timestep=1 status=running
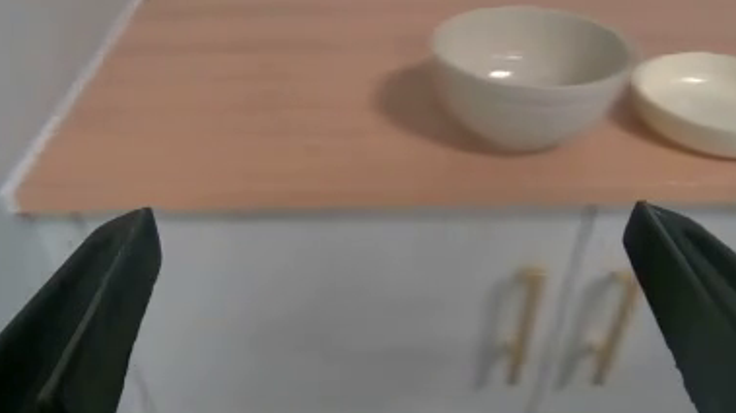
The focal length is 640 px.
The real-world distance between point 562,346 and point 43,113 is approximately 471 millimeters.
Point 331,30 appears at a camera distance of 676 millimeters.
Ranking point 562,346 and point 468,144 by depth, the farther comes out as point 562,346.
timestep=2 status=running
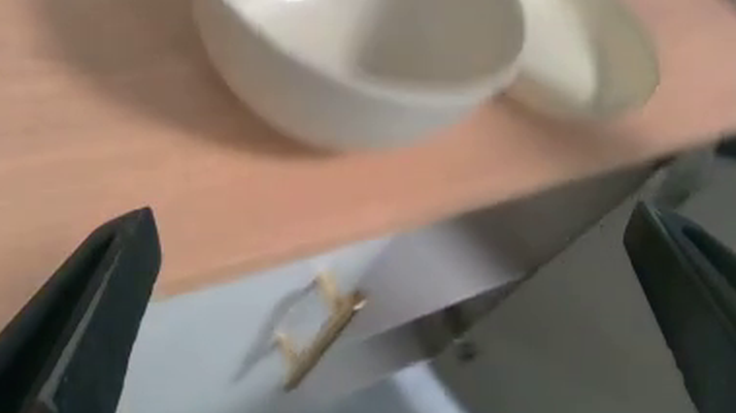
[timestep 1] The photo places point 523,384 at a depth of 593 millimeters.
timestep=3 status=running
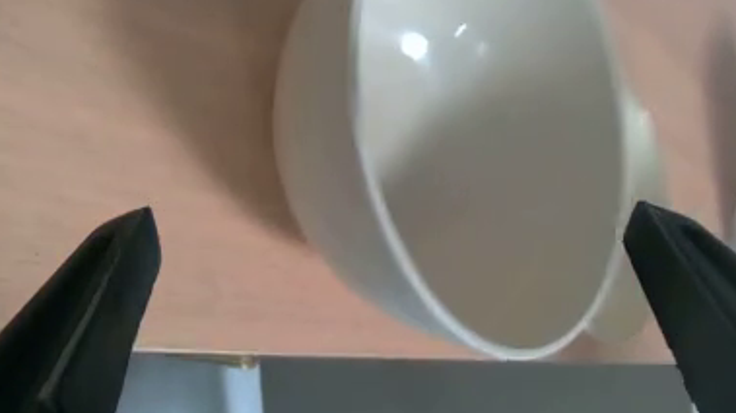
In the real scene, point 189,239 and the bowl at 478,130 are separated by 126 millimeters, point to point.
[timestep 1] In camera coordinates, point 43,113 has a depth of 477 millimeters.
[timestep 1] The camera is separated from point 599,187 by 439 millimeters.
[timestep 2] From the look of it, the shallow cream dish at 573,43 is 425 millimeters from the camera.
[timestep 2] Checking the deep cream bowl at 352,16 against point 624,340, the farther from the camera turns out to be point 624,340.
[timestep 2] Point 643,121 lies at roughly 398 millimeters from the camera.
